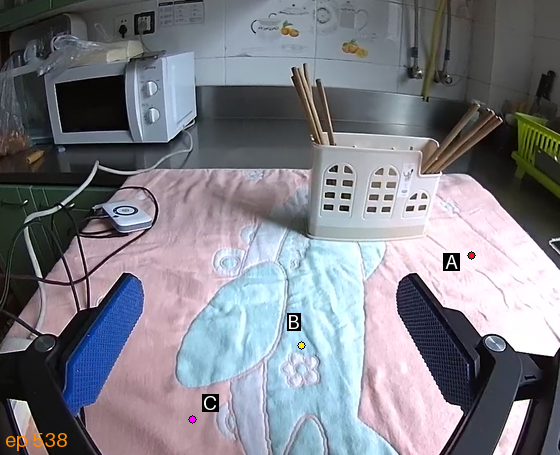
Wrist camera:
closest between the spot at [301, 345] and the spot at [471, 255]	The spot at [301, 345]
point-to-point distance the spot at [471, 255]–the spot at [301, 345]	0.303 m
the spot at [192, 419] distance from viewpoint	0.230 m
